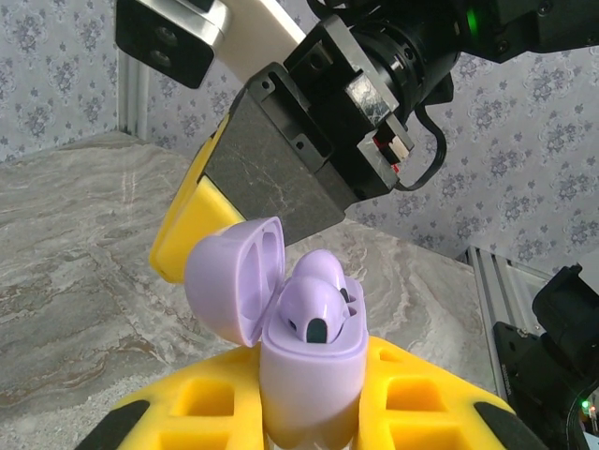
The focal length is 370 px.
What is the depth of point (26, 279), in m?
0.358
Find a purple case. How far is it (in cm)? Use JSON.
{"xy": [238, 291], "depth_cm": 6.2}
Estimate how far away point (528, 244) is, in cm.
63.9
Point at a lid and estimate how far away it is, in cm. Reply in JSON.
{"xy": [234, 267], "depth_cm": 6.2}
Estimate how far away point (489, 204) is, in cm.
63.1
